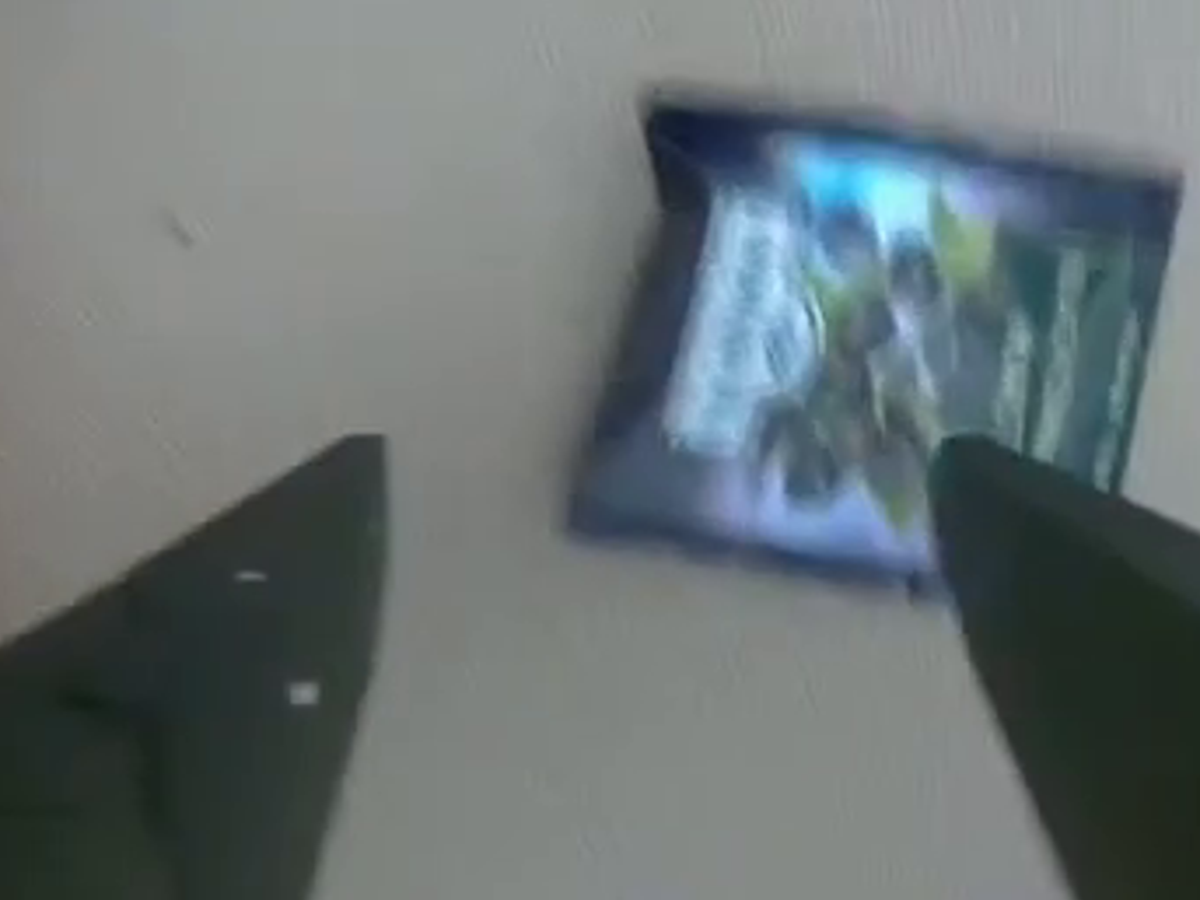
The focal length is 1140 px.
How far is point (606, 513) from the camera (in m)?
0.16
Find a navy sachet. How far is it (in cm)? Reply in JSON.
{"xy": [879, 355], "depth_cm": 15.9}
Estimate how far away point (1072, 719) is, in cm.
8.4
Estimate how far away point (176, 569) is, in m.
0.07
